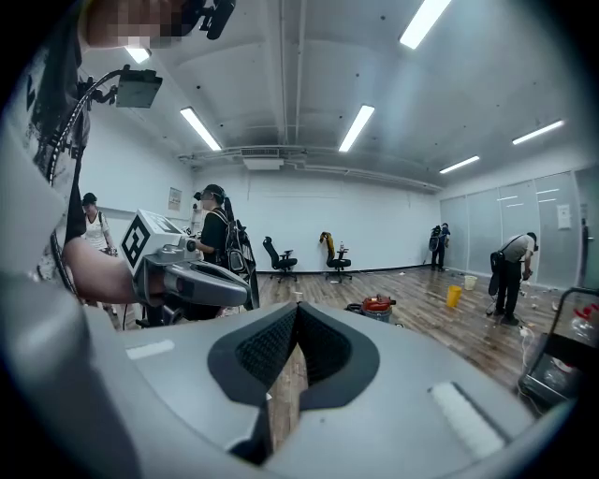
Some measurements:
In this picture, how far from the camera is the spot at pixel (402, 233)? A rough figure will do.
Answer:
Roughly 402 centimeters from the viewpoint.
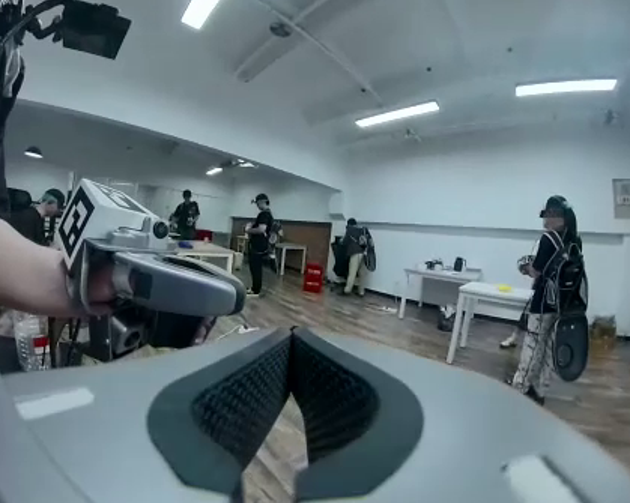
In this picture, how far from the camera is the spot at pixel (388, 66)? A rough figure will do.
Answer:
Roughly 230 centimeters from the viewpoint.
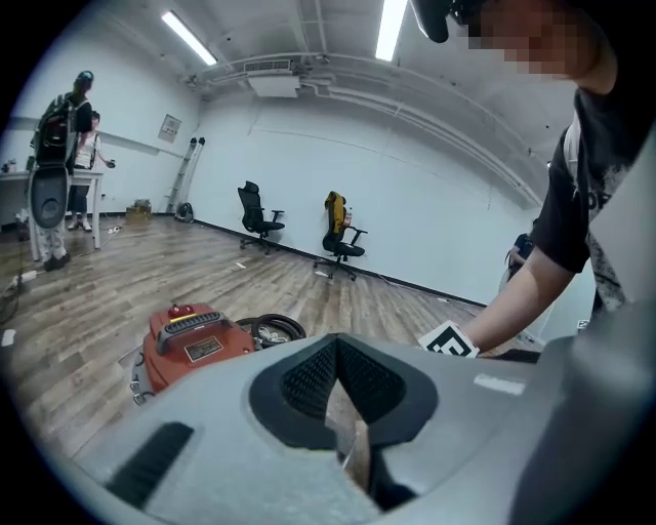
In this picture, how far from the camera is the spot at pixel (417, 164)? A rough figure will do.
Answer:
Roughly 236 centimeters from the viewpoint.
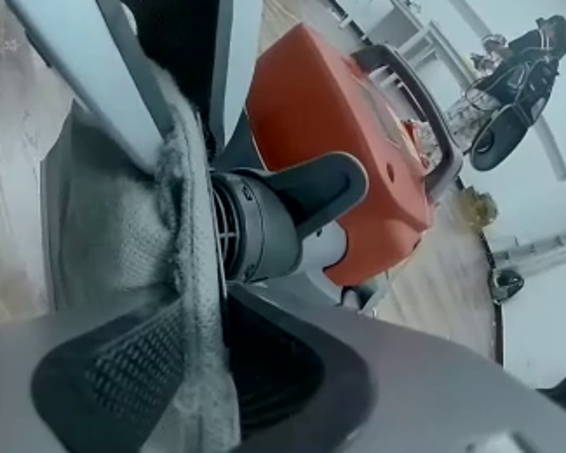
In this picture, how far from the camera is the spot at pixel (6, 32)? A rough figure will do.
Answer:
Roughly 26 centimeters from the viewpoint.
